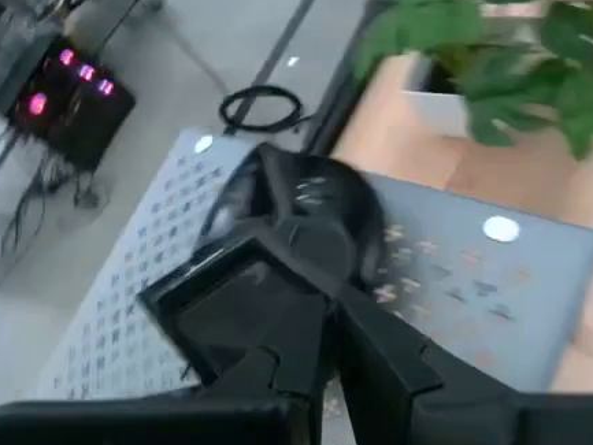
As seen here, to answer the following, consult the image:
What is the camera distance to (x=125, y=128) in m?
2.25

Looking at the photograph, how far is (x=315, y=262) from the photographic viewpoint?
0.15 metres

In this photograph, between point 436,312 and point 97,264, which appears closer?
point 436,312

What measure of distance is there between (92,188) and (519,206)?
220.8cm

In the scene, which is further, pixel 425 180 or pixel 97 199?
pixel 97 199

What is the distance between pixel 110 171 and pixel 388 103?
79.66 inches

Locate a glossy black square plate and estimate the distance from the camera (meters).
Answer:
(238,295), 0.156 meters

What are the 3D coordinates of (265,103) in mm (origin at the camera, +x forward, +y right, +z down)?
(1739, -125, -468)

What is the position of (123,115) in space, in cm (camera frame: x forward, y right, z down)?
(228.0, -90.3, -55.8)

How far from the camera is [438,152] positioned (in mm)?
367

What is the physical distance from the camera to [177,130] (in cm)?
201.9

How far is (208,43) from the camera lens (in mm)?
2176

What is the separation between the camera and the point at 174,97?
7.018 ft

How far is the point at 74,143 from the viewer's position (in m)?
2.16

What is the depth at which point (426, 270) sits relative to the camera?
0.17 metres

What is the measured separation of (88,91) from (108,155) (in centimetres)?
32.5

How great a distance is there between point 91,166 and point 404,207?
2.34m
